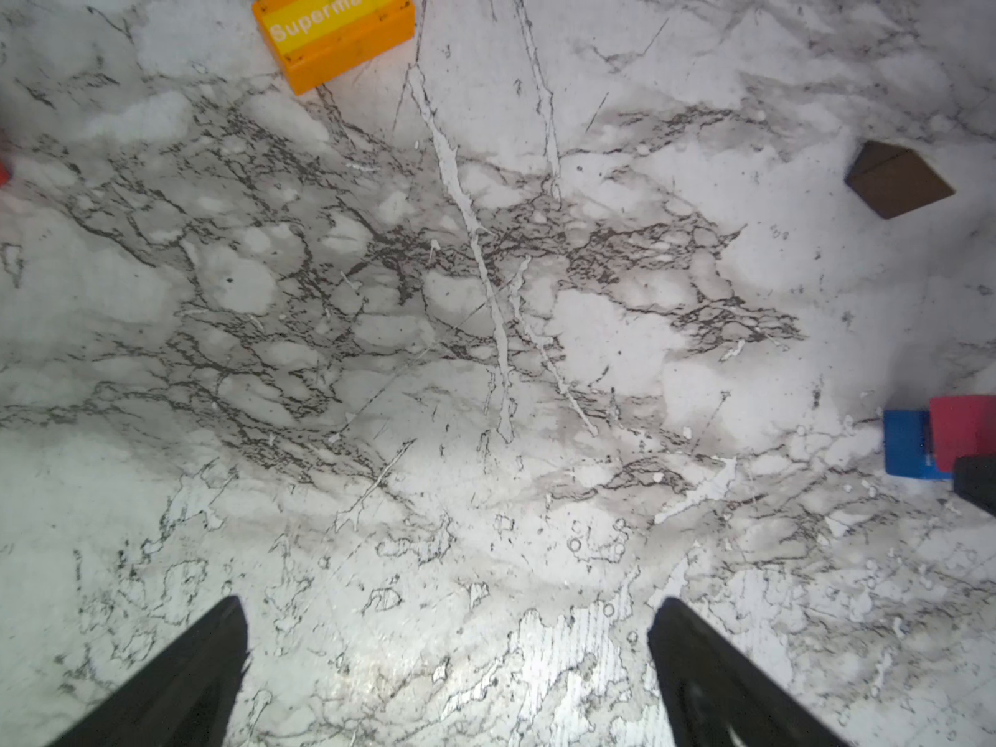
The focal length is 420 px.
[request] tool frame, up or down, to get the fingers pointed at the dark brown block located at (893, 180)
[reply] For pointing at the dark brown block located at (893, 180), the required vertical shift in the tool frame is up.
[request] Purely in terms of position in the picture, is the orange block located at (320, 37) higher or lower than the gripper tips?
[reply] In the picture, the orange block located at (320, 37) appears higher than the gripper tips.
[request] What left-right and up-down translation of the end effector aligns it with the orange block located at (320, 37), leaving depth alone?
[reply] The end effector points straight at the orange block located at (320, 37) after shifting 1.9 in to the left and 5.0 in up.
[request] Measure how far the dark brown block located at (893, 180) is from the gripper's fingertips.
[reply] The dark brown block located at (893, 180) lies roughly 10.6 in from the fingertips.
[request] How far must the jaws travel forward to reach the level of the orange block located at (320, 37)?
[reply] The approach-axis offset between the TCP and the orange block located at (320, 37) is 5.6 in.
